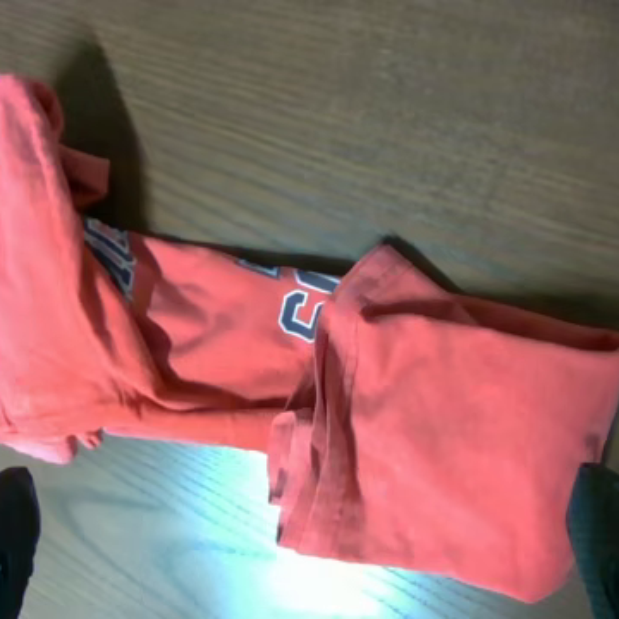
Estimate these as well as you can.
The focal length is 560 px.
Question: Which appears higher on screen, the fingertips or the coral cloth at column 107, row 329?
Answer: The coral cloth at column 107, row 329.

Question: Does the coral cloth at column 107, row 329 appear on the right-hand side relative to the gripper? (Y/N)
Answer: N.

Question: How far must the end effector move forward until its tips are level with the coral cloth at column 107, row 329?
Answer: 9.4 inches.

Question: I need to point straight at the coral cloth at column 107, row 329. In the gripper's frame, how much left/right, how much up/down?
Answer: Left: 4.8 inches; down: 3.4 inches.

